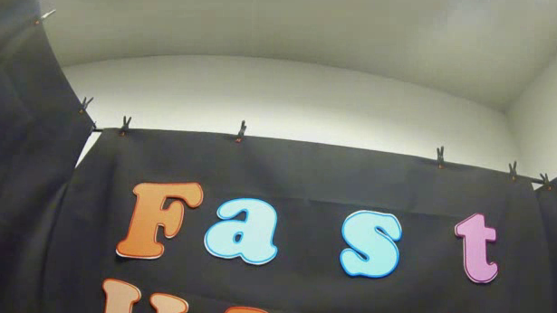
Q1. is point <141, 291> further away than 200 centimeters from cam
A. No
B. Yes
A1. A

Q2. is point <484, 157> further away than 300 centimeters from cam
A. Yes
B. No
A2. B

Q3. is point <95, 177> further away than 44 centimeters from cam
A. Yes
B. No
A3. A

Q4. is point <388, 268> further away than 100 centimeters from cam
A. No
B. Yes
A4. A

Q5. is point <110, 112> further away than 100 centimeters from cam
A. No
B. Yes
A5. B

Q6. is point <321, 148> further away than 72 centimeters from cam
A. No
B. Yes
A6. B

